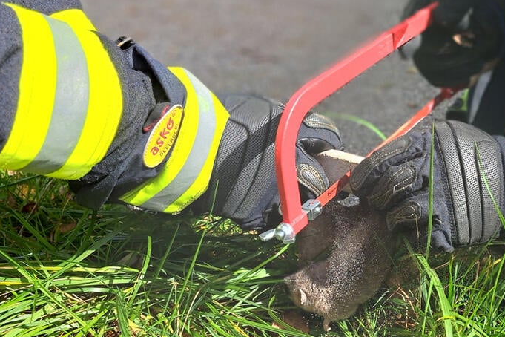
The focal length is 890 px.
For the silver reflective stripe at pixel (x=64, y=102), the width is 3 centimetres.
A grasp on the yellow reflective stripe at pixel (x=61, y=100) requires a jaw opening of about 9 centimetres.
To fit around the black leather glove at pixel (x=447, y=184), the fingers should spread 12 centimetres.
